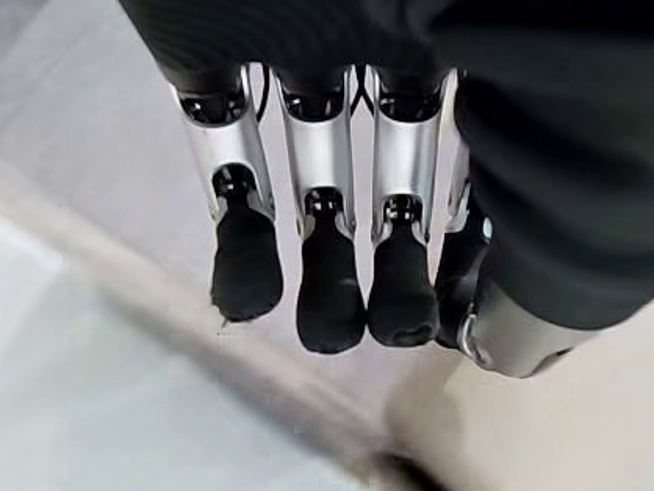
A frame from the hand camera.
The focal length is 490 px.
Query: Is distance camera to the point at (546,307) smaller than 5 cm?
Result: No
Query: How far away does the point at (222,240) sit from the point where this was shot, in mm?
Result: 128 mm from the camera.
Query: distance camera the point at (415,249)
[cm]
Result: It's about 12.8 cm away.
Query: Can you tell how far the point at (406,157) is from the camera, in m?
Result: I'd say 0.121 m.
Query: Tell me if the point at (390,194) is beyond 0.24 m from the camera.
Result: No
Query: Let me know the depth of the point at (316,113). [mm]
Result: Estimated at 128 mm.
